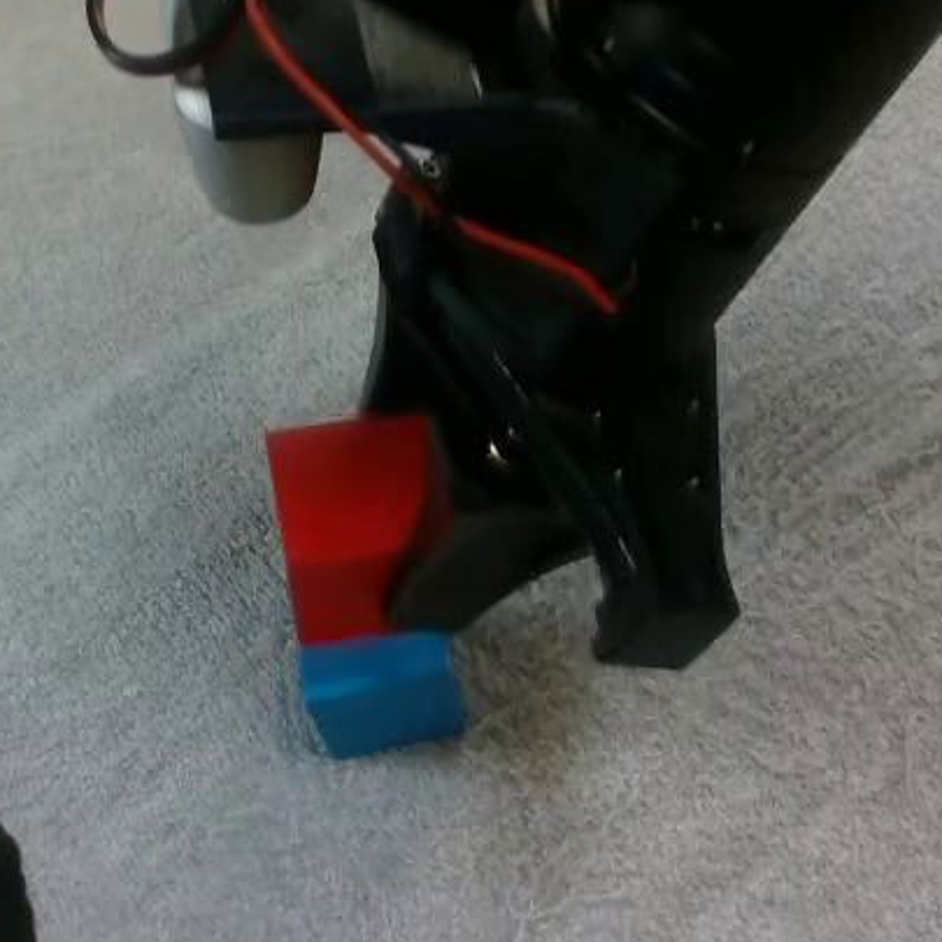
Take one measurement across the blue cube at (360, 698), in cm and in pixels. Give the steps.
Actual span ≈ 4.0 cm
Edge pixels: (303, 706), (459, 685)
Span in the image = √((459 - 303)² + (706 - 685)²) = 157 px
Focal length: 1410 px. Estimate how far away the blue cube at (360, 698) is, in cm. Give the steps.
Depth = focal length × actual span / span in the image = 1410 × 4.0 / 157 = 35.9 cm
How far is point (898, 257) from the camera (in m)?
0.459
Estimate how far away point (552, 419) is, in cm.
26.1
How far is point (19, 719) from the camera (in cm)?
41.2
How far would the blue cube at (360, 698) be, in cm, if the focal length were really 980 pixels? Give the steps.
Depth = focal length × actual span / span in the image = 980 × 4.0 / 157 = 25.0 cm
